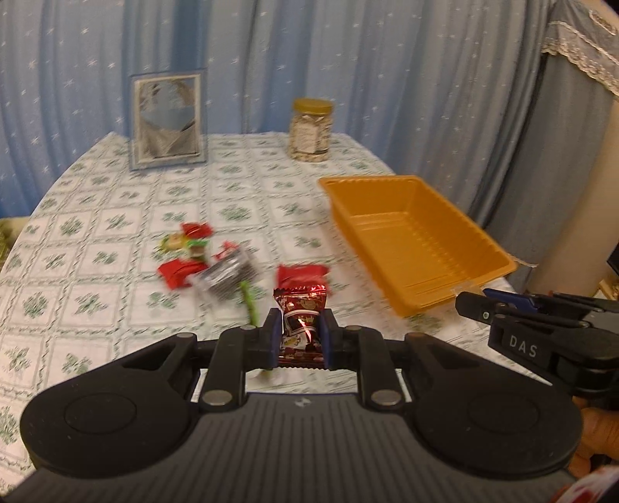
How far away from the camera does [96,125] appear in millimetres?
671

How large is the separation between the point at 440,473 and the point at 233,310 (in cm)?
29.8

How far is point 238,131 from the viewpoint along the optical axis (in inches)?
31.87

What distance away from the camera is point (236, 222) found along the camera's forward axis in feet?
1.46

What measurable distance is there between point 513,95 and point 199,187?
1352 millimetres

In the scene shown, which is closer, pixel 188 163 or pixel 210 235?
pixel 210 235

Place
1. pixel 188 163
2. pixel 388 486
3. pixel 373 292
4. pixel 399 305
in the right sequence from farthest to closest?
1. pixel 188 163
2. pixel 373 292
3. pixel 399 305
4. pixel 388 486

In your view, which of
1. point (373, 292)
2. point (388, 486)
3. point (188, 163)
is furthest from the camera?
point (188, 163)

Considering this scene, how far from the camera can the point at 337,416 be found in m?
0.06

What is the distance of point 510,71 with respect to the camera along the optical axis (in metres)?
0.84

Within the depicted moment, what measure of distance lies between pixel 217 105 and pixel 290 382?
75.3 cm

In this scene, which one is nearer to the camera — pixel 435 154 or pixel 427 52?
pixel 427 52

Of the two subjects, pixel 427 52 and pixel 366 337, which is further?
pixel 427 52

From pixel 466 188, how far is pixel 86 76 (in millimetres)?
1598

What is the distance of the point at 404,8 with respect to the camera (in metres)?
0.70

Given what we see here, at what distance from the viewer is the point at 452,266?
16.31 inches

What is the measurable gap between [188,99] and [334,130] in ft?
1.67

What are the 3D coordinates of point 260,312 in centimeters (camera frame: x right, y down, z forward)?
(-4.6, 7.6, 31.7)

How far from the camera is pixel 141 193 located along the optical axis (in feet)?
1.56

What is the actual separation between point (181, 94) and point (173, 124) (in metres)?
0.07

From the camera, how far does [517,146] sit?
3.352 feet

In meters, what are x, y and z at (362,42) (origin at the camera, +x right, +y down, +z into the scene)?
(0.190, -0.634, 0.735)

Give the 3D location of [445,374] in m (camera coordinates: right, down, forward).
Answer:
(0.039, 0.035, 0.065)
